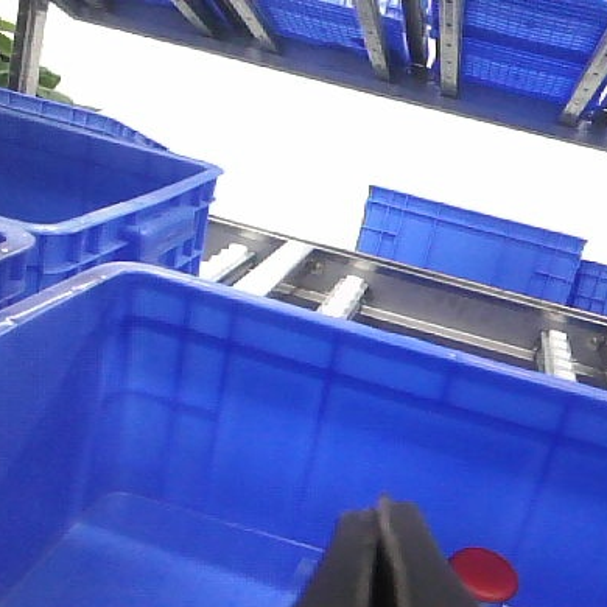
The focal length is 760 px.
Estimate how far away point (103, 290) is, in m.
0.437
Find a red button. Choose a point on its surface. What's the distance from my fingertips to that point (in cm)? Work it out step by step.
Where the fingertips would meet: pixel (383, 566), depth ≈ 11.7 cm
Red button: pixel (481, 568), depth ≈ 41.0 cm
Ahead = object depth - fingertip depth = 41.0 - 11.7 = 29.3 cm
Right of the fingertips ≈ 6.0 cm
Down from the fingertips ≈ 8.2 cm
Total distance = √(ahead² + right² + down²) = √(29.3² + 6.0² + 8.2²) = 31.0 cm
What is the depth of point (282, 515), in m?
0.498
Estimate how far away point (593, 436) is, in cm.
44.2
